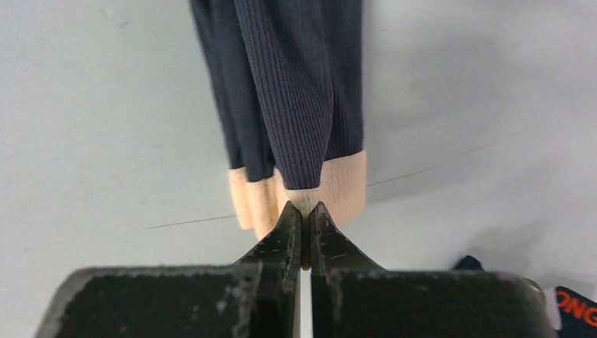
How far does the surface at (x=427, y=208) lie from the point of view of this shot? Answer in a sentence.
The surface at (x=427, y=208) is at a depth of 23.6 cm.

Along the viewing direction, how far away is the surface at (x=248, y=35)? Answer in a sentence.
In camera coordinates, the surface at (x=248, y=35) has a depth of 13.9 cm.

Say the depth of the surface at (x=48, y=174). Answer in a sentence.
From where the picture was taken, the surface at (x=48, y=174) is about 14.6 cm away.

